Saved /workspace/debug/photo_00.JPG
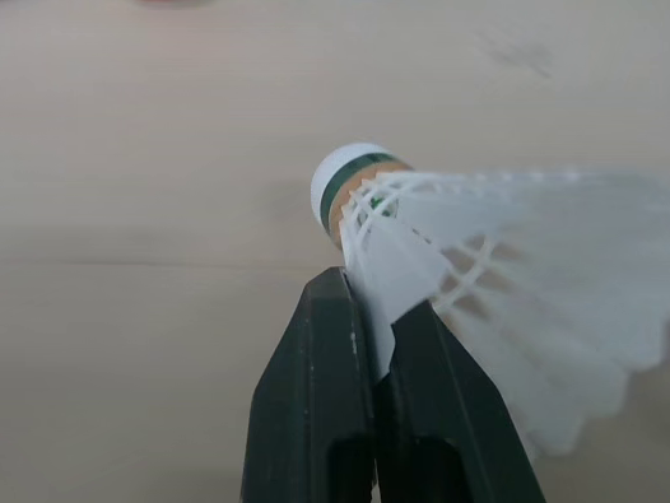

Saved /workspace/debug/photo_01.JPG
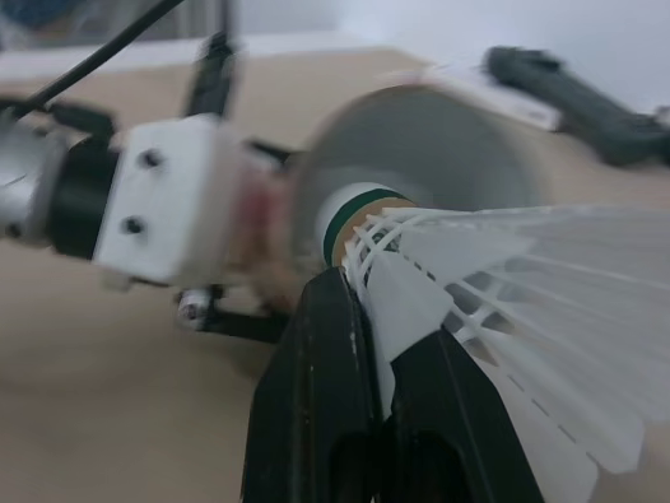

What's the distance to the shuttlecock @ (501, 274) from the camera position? The shuttlecock @ (501, 274) is at a depth of 4 inches.
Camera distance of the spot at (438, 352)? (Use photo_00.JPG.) The distance between the camera and the spot at (438, 352) comes out to 3 inches.
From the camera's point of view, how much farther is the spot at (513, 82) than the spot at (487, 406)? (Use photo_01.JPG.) The depth of the spot at (513, 82) exceeds that of the spot at (487, 406) by 21 inches.
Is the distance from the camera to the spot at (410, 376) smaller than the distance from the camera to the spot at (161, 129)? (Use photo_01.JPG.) Yes.
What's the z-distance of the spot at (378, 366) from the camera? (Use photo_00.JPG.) From the lens, the spot at (378, 366) is about 3 inches away.
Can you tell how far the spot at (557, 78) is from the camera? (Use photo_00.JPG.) Relative to the camera, the spot at (557, 78) sits at a depth of 9 inches.
